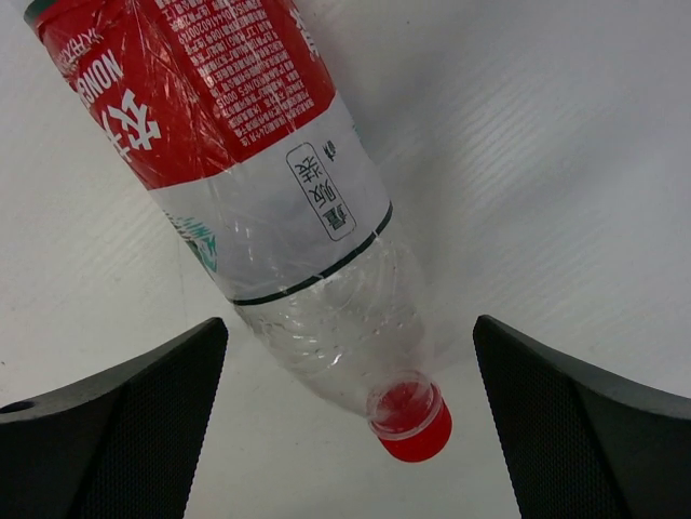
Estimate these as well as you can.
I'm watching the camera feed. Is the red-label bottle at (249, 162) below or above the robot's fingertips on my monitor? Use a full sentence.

In the photo, the red-label bottle at (249, 162) is above the robot's fingertips.

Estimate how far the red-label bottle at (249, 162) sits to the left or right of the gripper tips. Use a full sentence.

The off-center distance of the red-label bottle at (249, 162) from the gripper centerline is 23 mm to the left.

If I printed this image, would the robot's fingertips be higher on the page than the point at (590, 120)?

No.

